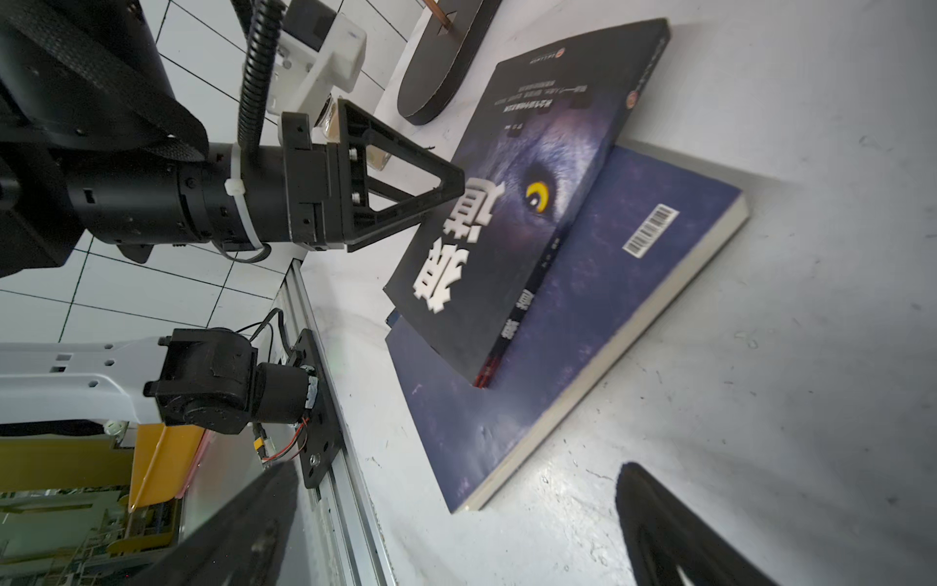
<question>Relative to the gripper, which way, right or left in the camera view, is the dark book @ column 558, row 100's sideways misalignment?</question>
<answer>right</answer>
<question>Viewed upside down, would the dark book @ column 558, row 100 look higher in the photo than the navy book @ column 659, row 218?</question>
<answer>no</answer>
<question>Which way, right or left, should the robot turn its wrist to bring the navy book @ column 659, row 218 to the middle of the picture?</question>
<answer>right</answer>
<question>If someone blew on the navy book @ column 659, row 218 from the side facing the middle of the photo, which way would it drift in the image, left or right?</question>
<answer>right</answer>
